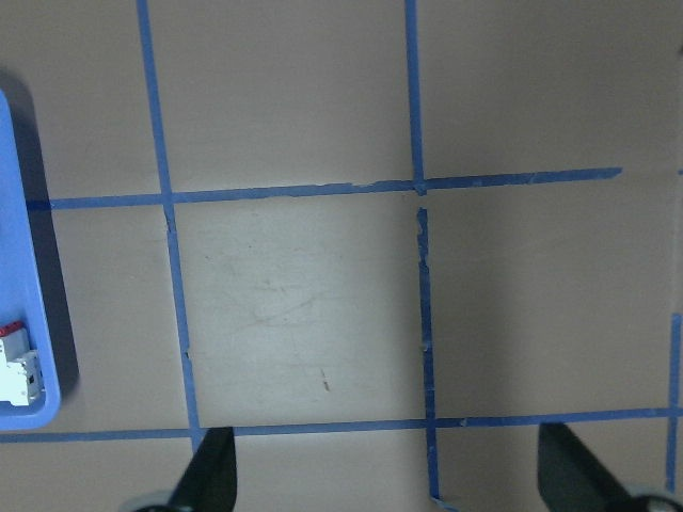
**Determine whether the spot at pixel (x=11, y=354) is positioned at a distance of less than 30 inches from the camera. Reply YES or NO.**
YES.

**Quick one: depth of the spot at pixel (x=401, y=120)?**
17.8 inches.

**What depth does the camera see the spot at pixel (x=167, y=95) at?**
17.9 inches.

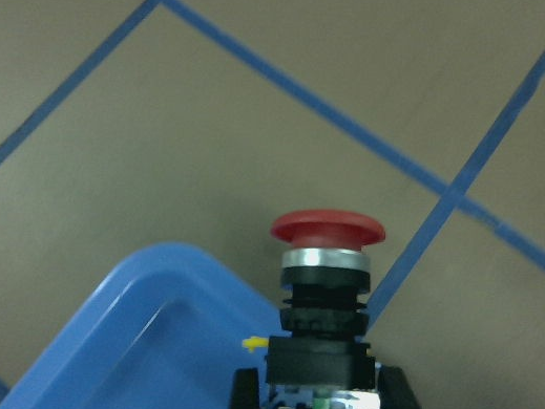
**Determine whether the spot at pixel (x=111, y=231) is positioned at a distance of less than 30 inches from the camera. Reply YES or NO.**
YES.

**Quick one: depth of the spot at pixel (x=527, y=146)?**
12.0 inches.

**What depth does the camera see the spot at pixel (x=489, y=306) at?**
10.9 inches.

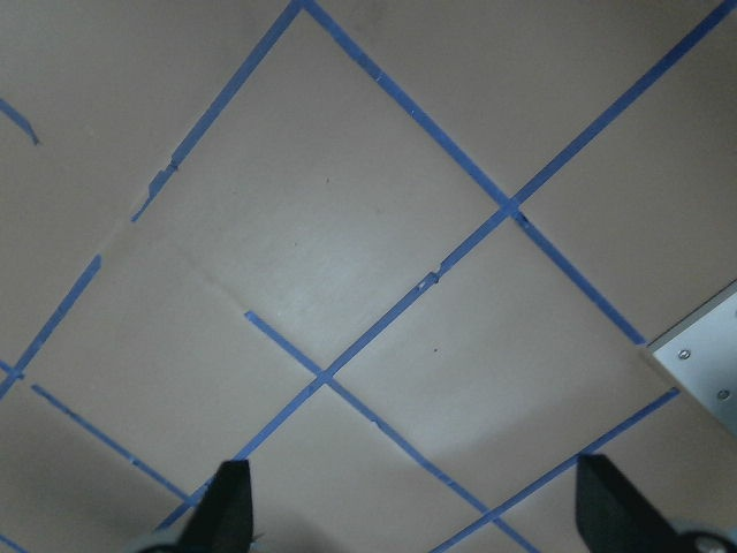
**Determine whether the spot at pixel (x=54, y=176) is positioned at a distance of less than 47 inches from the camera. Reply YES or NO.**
YES.

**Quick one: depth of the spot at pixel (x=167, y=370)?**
21.8 inches.

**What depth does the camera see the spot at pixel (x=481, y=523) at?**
23.5 inches.

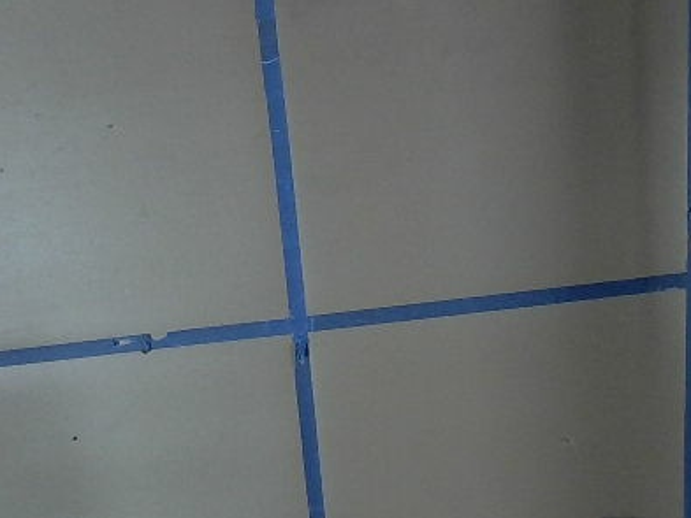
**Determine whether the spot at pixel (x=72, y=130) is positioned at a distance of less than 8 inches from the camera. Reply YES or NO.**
NO.

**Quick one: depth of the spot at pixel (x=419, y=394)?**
20.0 inches.

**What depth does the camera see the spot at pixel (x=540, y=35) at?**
18.1 inches.

